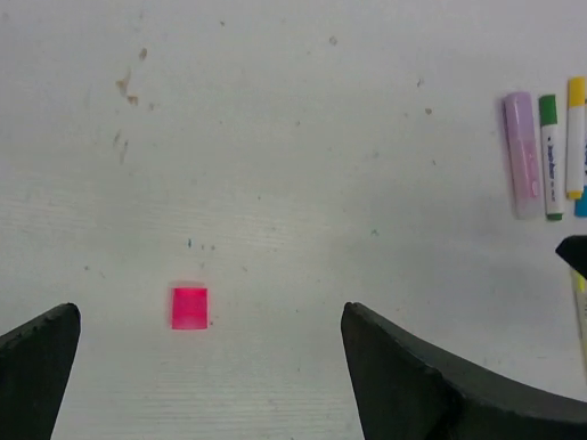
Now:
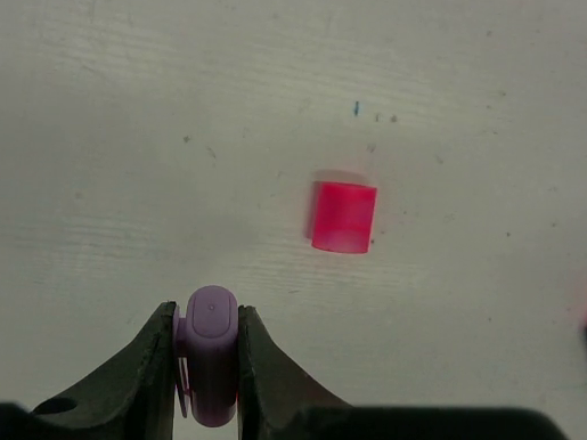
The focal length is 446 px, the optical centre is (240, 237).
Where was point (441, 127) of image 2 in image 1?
[242, 249]
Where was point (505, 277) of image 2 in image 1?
[302, 339]
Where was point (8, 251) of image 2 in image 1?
out of view
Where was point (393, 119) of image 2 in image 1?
[213, 247]
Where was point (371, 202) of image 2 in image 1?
[205, 297]
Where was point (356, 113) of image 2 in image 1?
[189, 245]
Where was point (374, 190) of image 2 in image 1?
[206, 290]
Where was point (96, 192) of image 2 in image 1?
[26, 305]
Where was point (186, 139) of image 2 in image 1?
[86, 268]
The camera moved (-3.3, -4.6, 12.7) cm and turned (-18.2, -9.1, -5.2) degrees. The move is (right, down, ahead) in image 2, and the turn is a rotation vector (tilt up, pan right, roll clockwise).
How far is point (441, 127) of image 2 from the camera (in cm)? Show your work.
In image 1: (242, 249)
Lens distortion: small
Corrected for the turn = (242, 249) rotated by (18.2, 9.1, 5.2) degrees = (321, 106)
Parallax in x = 321 − 441 = -120 px
Pixels from centre = 321 − 240 = 81 px
Depth = (focal length × move right − pixels from centre × move ahead) ÷ parallax = (446 × (-3.3) − 81 × 12.7) ÷ (-120) = (-1471.8 − 1028.7) ÷ (-120) = -2500.5 ÷ (-120) = 20.8 cm
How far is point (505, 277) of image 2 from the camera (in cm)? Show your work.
In image 1: (302, 339)
Lens distortion: small
Corrected for the turn = (302, 339) rotated by (18.2, 9.1, 5.2) degrees = (371, 205)
Parallax in x = 371 − 505 = -134 px
Pixels from centre = 371 − 240 = 131 px
Depth = (focal length × move right − pixels from centre × move ahead) ÷ parallax = (446 × (-3.3) − 131 × 12.7) ÷ (-134) = (-1471.8 − 1663.7) ÷ (-134) = -3135.5 ÷ (-134) = 23.4 cm
